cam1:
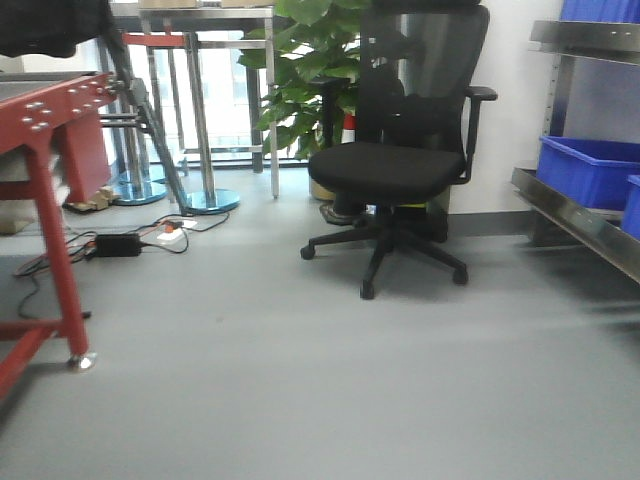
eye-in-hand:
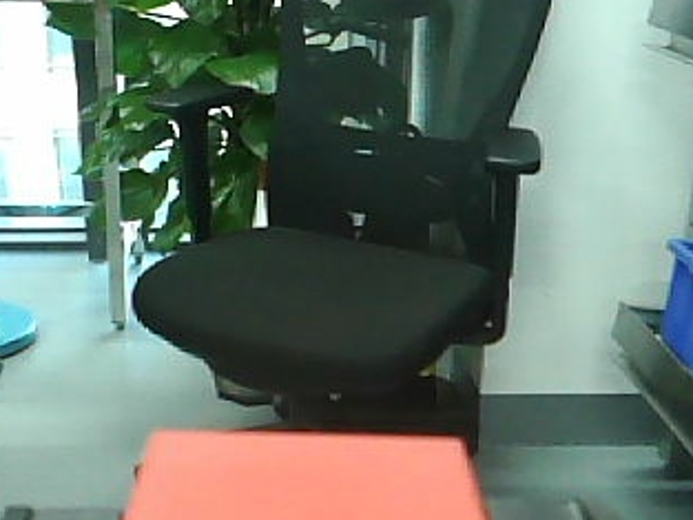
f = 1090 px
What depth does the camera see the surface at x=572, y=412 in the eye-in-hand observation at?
Around 2.12 m.
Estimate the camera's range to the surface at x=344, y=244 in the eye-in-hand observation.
Around 1.90 m.
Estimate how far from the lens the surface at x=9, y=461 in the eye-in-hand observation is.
Around 2.03 m.
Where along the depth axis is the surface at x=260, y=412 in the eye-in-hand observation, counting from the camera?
Around 2.24 m.
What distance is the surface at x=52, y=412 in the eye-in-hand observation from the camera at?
Around 2.21 m.
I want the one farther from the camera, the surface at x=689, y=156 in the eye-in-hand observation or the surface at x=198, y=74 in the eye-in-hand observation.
The surface at x=198, y=74 in the eye-in-hand observation.
